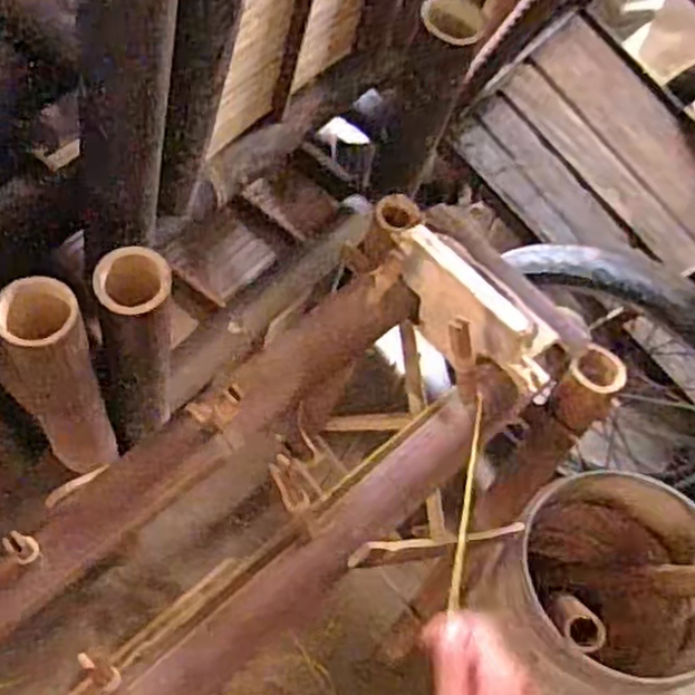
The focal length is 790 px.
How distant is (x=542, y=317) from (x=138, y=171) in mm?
394

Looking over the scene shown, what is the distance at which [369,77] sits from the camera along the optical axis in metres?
1.124

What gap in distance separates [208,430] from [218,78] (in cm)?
34.7

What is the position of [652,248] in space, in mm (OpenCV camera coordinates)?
(538, -172, 1584)

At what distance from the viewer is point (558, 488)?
4.453ft

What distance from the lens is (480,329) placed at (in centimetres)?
66.0

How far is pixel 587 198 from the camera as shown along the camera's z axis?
157.6cm

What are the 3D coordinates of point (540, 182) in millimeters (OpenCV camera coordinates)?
(338, -295, 1569)

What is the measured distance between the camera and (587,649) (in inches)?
43.35

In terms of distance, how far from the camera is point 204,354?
3.567 feet

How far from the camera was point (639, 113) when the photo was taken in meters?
1.747

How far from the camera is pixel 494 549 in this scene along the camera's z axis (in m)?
1.228

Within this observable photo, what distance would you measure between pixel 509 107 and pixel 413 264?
0.968m

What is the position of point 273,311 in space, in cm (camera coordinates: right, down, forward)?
(-10.8, -4.5, 109.7)

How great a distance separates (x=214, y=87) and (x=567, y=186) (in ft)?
3.146

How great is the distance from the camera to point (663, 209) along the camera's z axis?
1.626 m
